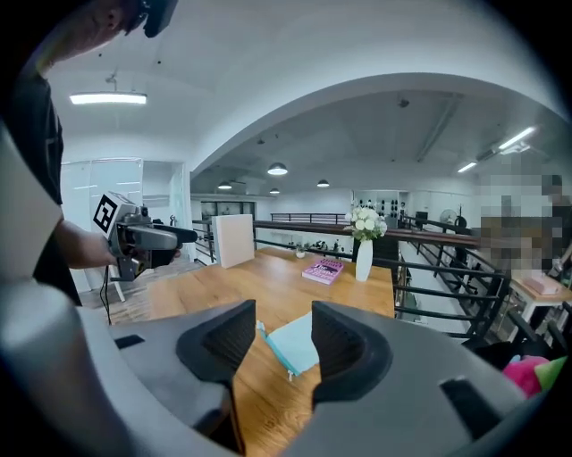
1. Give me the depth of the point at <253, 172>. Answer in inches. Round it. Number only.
217
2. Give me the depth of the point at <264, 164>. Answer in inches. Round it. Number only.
205
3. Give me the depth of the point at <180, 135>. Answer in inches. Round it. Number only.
83
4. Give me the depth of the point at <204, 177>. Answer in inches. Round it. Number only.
174
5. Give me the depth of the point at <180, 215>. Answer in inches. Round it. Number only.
109
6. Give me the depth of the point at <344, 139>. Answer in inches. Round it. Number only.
132
